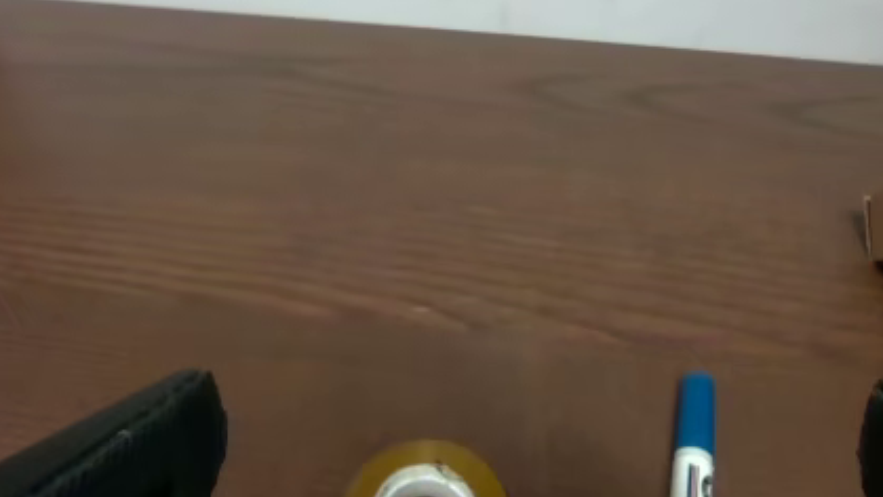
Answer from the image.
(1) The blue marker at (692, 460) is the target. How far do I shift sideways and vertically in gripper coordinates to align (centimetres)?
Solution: right by 5.7 cm / down by 13.4 cm
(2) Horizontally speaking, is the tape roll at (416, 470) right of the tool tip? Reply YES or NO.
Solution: NO
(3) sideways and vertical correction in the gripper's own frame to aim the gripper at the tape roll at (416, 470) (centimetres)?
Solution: left by 4.2 cm / down by 12.7 cm
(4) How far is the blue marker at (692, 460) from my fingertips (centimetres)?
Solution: about 18.1 cm
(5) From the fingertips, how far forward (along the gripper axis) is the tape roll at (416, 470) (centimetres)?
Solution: about 9.7 cm
